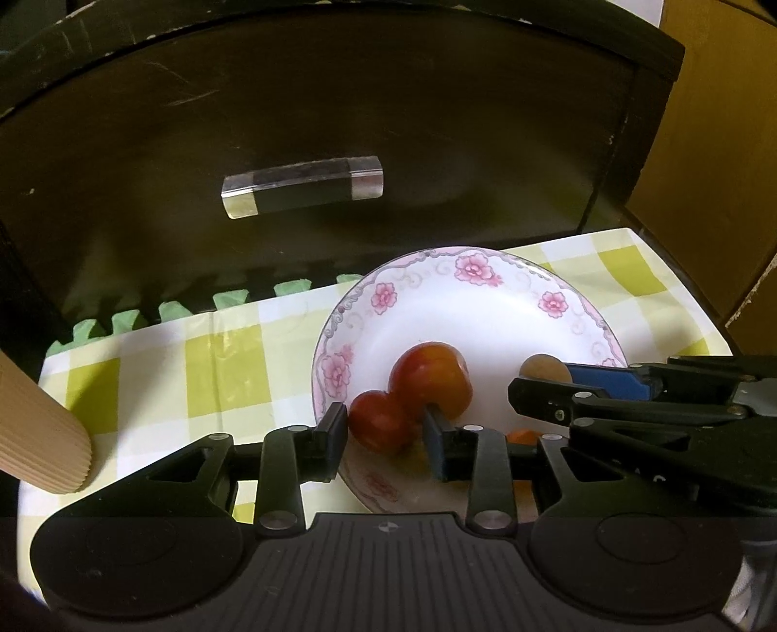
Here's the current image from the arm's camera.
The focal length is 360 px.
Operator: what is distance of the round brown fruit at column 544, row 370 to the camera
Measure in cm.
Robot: Around 16.7 centimetres
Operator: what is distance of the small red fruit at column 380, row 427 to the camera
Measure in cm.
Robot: Around 16.0 centimetres
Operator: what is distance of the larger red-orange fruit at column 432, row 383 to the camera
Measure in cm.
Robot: Around 16.9 centimetres
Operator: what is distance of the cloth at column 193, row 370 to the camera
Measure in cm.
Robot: Around 20.9 centimetres
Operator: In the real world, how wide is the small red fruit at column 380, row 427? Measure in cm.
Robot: Around 2.7 centimetres
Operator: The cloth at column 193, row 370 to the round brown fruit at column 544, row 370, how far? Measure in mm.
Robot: Around 207 millimetres
